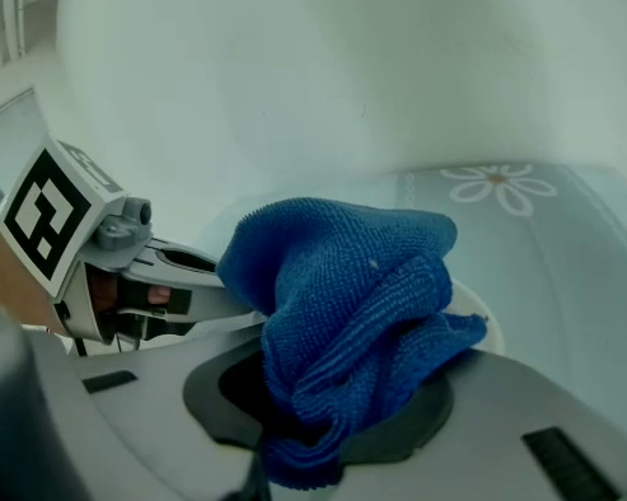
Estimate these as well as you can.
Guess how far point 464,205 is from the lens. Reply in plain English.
Maybe 7.4 inches.
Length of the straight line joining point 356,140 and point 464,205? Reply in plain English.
approx 8.1 inches
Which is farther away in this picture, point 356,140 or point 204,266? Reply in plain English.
It would be point 356,140.
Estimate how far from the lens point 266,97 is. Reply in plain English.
Its depth is about 11.5 inches.
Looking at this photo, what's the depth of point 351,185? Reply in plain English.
I'd say 13.0 inches.
